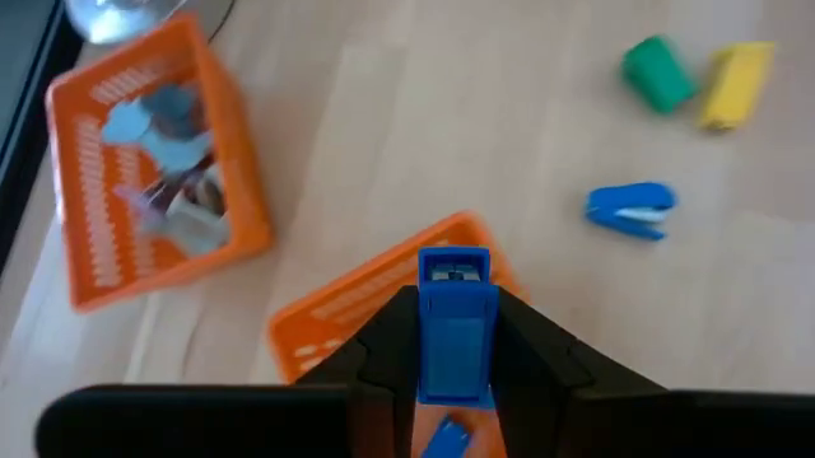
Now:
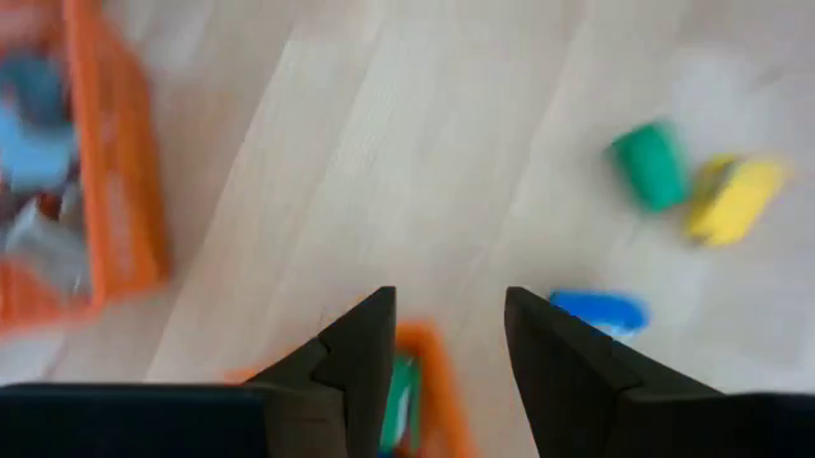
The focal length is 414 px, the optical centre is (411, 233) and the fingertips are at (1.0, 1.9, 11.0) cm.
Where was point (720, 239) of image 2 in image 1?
[728, 124]
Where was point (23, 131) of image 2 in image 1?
[169, 144]
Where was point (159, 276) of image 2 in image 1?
[268, 239]
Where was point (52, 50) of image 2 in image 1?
[186, 81]
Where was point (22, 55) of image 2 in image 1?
[164, 88]
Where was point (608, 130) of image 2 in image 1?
[614, 55]
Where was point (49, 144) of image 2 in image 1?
[189, 149]
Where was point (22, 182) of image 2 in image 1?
[171, 179]
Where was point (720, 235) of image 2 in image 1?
[728, 116]
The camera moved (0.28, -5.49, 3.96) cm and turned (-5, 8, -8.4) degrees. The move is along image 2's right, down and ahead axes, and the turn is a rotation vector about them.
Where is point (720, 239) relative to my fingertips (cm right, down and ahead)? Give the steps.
Same point in image 1: (728, 124)
Lens distortion: small
Without the rotation = (728, 124) rotated by (5, -8, 8.4) degrees = (664, 137)
Parallax in y = 137 - 239 = -102 px
Pixels from centre = 137 - 233 = -96 px
Depth = (focal length · move down - pixels from centre · move ahead) / parallax = (414 · (-5.49) - (-96) · 3.96) / (-102) = (-2272.86 - (-380.16)) / (-102) = -1892.7 / (-102) = 18.6 cm
Right of the camera ≈ 14.1 cm
Down from the camera ≈ 0.3 cm
Offset = (right, down, depth) - fingertips = (14.1, 0.3, 18.6) - (1.0, 1.9, 11.0) = (13.1, -1.6, 7.6) cm
Between the fingers? no
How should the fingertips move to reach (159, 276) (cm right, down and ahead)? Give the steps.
Same point in image 1: (268, 239)
Lens distortion: small
Without the rotation = (268, 239) rotated by (5, -8, 8.4) degrees = (202, 175)
Parallax in y = 175 - 276 = -101 px
Pixels from centre = 175 - 233 = -58 px
Depth = (focal length · move down - pixels from centre · move ahead) / parallax = (414 · (-5.49) - (-58) · 3.96) / (-101) = (-2272.86 - (-229.68)) / (-101) = -2043.18 / (-101) = 20.2 cm
Right of the camera = (x - centre x) · depth / focal length = (159 - 411) · 20.2 / 414 = -12.3 cm
Down from the camera = (y - centre y) · depth / focal length = (276 - 233) · 20.2 / 414 = 2.1 cm
Offset = (right, down, depth) - fingertips = (-12.3, 2.1, 20.2) - (1.0, 1.9, 11.0) = (-13.3, 0.2, 9.2) cm
Between the fingers? no
